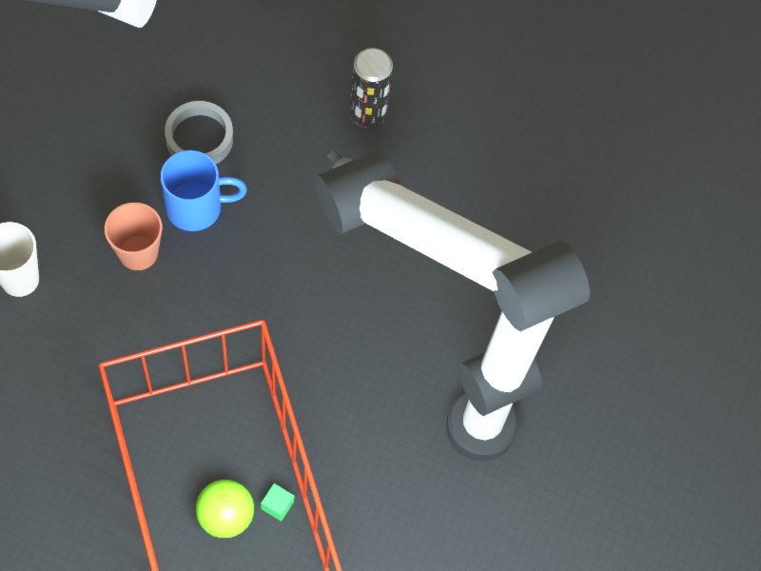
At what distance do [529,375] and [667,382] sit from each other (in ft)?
1.07

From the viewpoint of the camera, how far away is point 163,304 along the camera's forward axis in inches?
79.34

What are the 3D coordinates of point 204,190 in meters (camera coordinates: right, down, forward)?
(-0.244, -0.131, 2.083)

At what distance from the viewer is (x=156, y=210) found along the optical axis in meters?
2.07

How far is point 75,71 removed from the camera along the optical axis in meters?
2.15

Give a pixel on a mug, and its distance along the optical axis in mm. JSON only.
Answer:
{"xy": [195, 190], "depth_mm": 2082}

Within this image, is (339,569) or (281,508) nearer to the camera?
(339,569)

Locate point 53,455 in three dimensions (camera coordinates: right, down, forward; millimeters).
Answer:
(-419, 218, 1922)

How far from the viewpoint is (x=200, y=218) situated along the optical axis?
2030 mm

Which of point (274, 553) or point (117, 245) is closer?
point (274, 553)

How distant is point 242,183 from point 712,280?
0.66 metres

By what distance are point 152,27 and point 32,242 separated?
42.4 cm

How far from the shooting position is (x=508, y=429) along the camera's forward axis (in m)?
1.94

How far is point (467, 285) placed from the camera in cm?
205.3

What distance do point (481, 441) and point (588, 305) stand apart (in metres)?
0.26

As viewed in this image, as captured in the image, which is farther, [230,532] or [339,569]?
[230,532]

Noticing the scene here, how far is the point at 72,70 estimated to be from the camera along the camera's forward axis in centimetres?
215.2

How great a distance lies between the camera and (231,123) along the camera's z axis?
6.909 feet
